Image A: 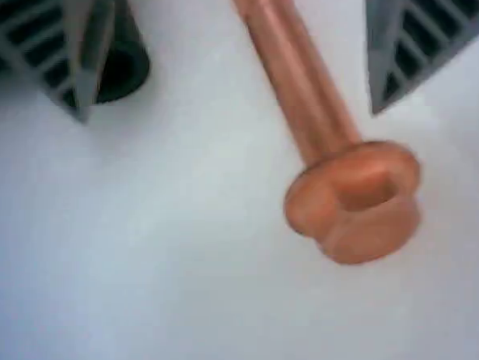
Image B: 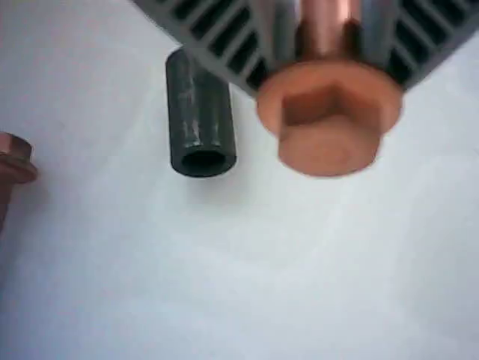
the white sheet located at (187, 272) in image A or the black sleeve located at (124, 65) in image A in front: black sleeve
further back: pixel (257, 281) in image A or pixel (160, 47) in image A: pixel (257, 281) in image A
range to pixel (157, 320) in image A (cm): 14.4
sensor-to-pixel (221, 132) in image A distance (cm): 13.0
